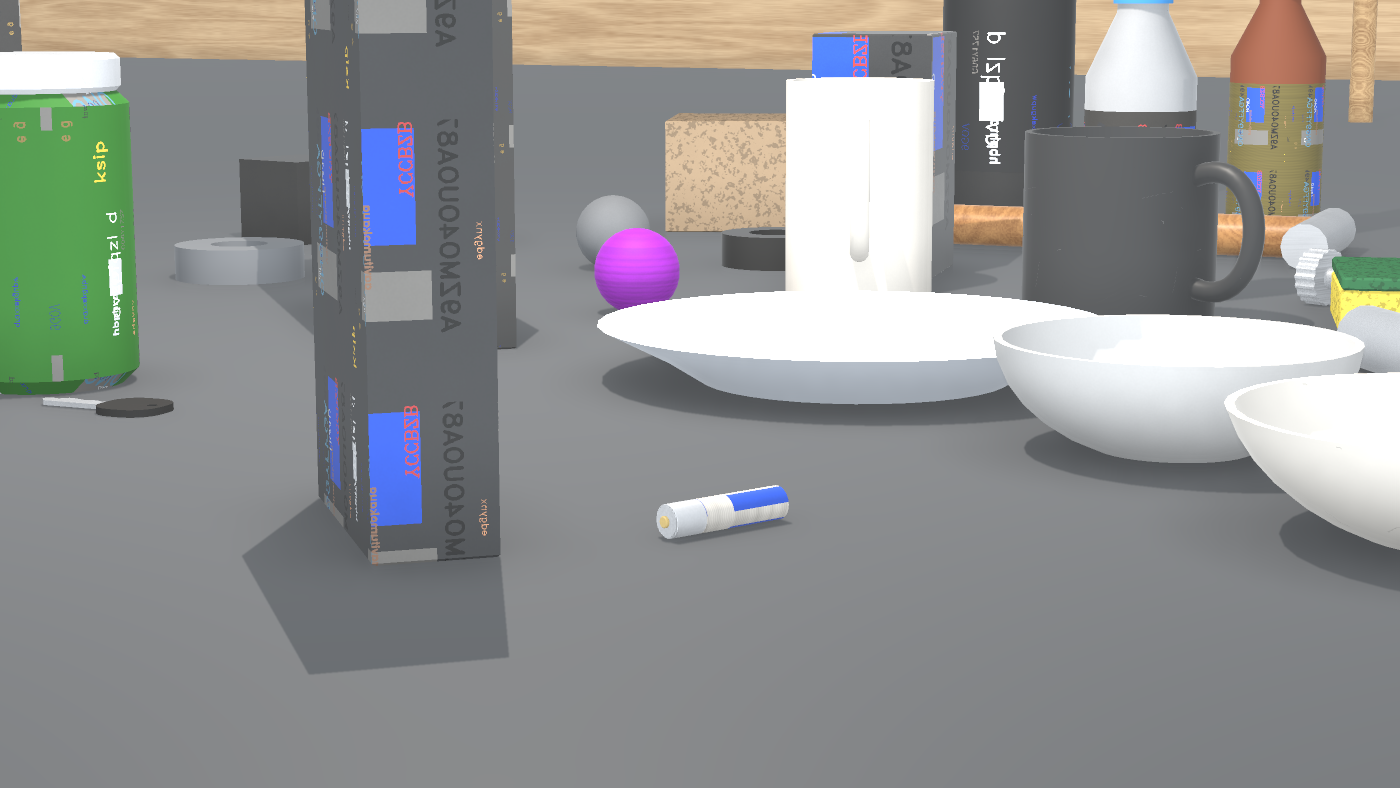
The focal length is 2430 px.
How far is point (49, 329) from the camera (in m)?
0.969
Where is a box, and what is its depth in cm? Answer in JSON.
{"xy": [725, 171], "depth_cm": 160.6}
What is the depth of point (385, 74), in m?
0.667
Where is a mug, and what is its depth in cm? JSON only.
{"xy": [1132, 220], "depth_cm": 111.2}
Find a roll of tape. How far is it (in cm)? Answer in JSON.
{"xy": [239, 261], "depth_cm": 133.2}
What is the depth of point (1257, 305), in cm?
124.3
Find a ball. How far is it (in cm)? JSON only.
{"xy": [636, 268], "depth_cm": 119.1}
